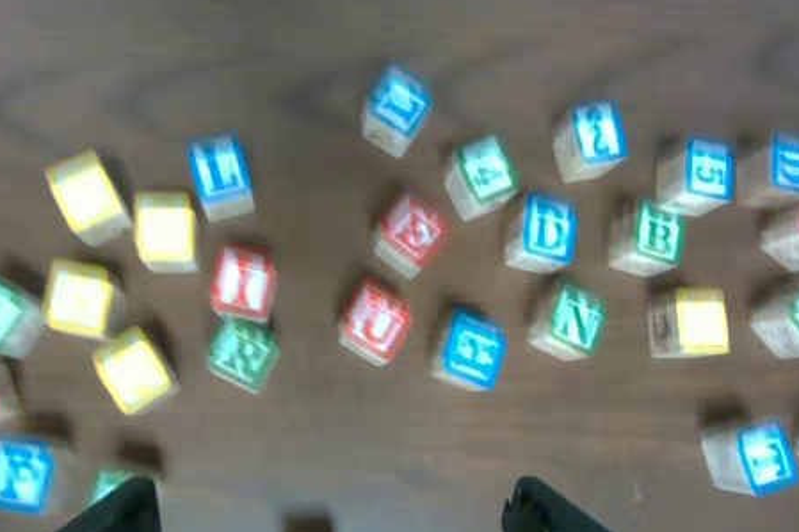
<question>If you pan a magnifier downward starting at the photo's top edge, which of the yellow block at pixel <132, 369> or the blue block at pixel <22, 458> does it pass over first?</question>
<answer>The yellow block</answer>
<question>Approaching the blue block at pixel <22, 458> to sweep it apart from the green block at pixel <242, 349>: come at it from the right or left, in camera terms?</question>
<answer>Right</answer>
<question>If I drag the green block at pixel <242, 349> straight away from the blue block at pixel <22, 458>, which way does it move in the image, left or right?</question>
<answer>Right</answer>
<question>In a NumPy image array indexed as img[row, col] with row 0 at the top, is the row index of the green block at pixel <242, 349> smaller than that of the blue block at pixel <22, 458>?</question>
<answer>Yes</answer>
